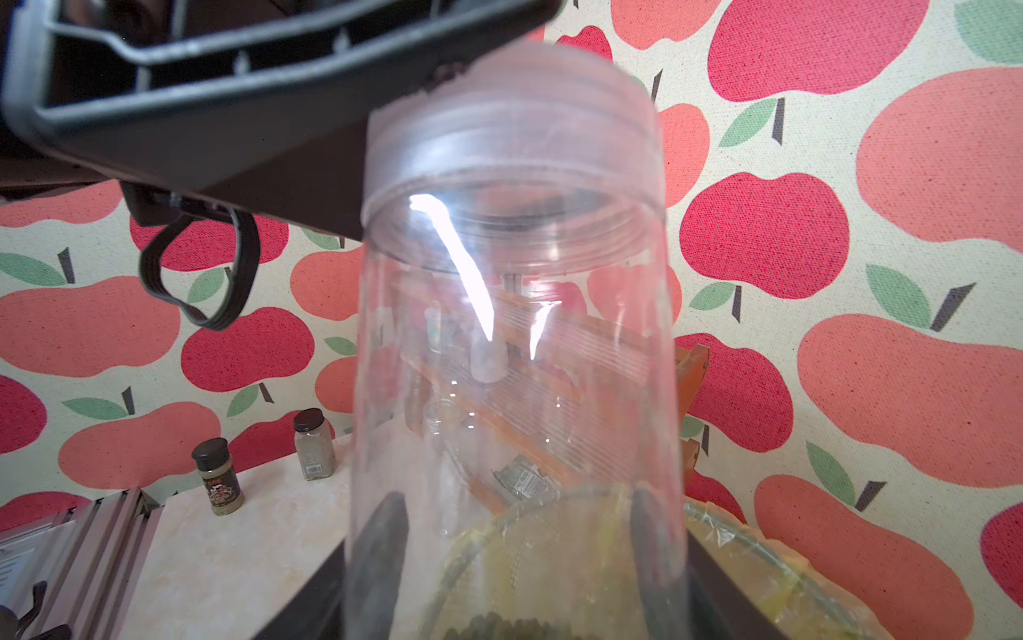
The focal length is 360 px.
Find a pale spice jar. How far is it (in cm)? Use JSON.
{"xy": [315, 451], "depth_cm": 58.9}
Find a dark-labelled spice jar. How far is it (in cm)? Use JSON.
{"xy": [219, 481], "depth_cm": 53.2}
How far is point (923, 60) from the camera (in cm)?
31.2
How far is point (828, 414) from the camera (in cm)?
41.2
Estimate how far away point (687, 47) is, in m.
0.467
